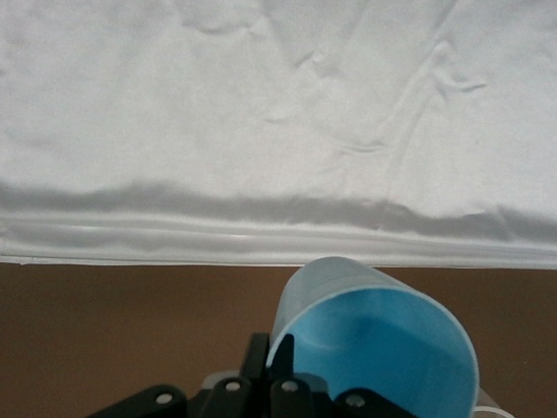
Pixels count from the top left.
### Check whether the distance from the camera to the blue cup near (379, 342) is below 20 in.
Yes.

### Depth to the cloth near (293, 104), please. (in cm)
39.1 cm.

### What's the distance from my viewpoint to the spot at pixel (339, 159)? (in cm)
39.3 cm.

